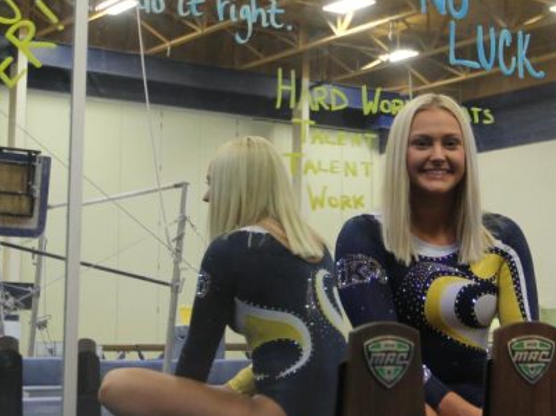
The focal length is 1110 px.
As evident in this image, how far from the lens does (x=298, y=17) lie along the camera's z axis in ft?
10.2

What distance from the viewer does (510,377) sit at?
1856 mm

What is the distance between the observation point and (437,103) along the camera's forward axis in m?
2.72

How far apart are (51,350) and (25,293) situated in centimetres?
15

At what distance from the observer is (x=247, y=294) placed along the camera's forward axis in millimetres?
2666

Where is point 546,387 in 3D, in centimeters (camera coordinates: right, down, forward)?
(45, 30, 188)

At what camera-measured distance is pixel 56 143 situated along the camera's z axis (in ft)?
8.76

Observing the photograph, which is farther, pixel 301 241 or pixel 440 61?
pixel 440 61

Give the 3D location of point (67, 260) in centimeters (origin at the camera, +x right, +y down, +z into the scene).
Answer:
(-50, 12, 265)

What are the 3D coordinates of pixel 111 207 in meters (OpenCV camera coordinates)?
(-0.41, 0.00, 2.74)

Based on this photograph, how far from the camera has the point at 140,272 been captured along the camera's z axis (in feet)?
9.16

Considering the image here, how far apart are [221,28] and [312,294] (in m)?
0.76

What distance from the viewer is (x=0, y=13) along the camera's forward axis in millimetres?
2591

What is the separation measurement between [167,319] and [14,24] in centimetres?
81

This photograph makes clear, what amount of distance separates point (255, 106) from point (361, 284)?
708 millimetres

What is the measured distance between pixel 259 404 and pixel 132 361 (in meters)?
0.33

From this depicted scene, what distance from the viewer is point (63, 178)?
105 inches

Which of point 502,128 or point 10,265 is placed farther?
point 502,128

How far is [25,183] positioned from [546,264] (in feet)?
5.95

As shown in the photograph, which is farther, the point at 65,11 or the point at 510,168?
the point at 510,168

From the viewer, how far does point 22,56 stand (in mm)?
2609
